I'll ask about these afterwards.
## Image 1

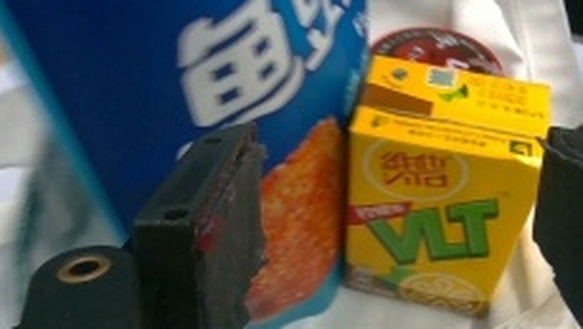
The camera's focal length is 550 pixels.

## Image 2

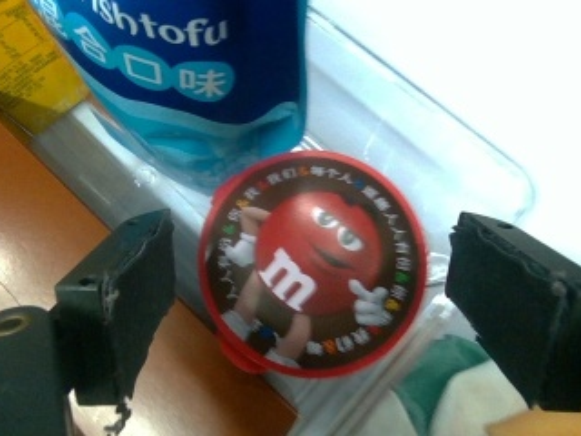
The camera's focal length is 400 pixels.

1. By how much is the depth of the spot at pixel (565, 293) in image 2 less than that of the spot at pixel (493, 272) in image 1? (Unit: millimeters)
141 mm.
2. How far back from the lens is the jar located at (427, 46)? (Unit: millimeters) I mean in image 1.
About 248 mm.
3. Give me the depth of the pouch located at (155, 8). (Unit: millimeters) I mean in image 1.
About 114 mm.
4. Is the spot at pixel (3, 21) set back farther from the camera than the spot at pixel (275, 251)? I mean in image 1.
No.
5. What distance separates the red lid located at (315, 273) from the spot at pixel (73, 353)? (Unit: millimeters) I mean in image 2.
About 47 mm.
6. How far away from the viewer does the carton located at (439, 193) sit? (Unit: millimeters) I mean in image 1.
About 186 mm.
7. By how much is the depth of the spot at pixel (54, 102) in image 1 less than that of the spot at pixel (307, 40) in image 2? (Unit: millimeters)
124 mm.
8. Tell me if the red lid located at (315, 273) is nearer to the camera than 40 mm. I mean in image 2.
No.
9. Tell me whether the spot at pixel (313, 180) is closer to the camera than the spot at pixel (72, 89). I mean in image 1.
No.
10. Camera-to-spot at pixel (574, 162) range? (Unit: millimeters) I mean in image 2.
About 212 mm.
